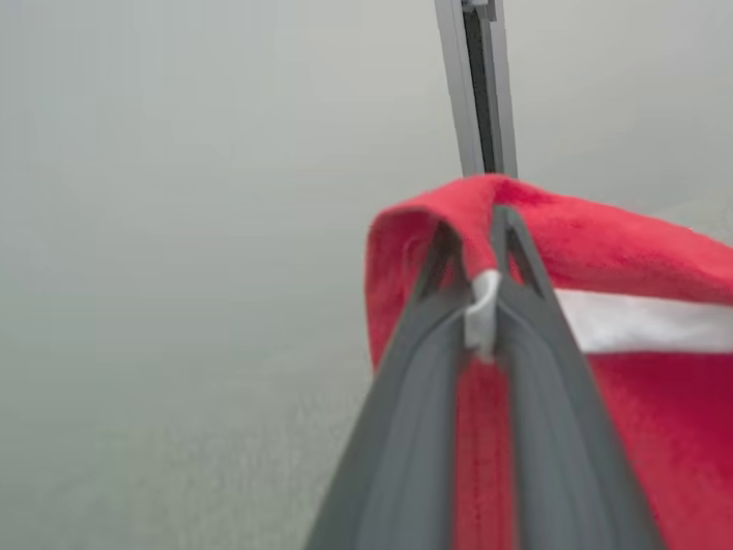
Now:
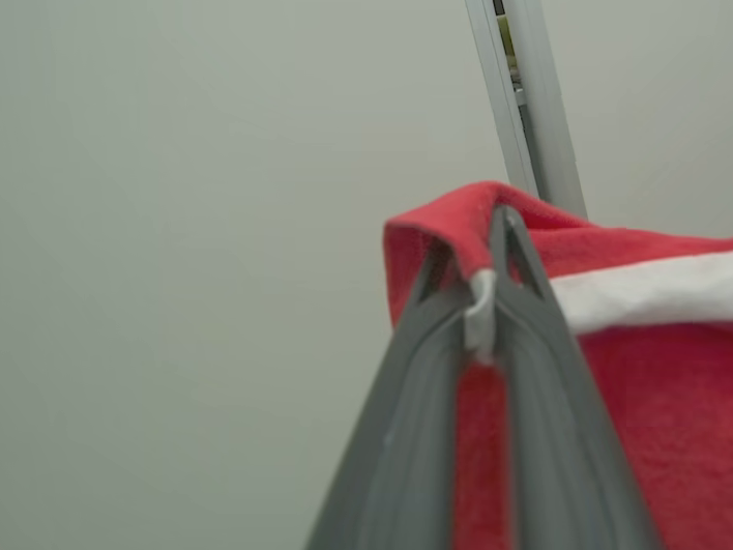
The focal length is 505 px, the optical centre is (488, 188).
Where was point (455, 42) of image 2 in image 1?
out of view
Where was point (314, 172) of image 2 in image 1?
out of view
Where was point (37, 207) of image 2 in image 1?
out of view
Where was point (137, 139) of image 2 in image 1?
out of view
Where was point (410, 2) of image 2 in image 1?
out of view
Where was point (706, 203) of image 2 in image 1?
out of view
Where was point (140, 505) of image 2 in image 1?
out of view
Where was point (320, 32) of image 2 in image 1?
out of view
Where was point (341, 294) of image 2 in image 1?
out of view
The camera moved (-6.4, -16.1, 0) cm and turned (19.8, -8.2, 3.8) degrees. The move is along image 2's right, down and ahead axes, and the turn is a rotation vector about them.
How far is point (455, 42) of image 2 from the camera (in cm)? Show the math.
In image 1: out of view, so can't triangulate
Estimated depth ≈ 50.3 cm
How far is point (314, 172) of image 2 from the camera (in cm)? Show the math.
In image 1: out of view, so can't triangulate
Estimated depth ≈ 47.3 cm
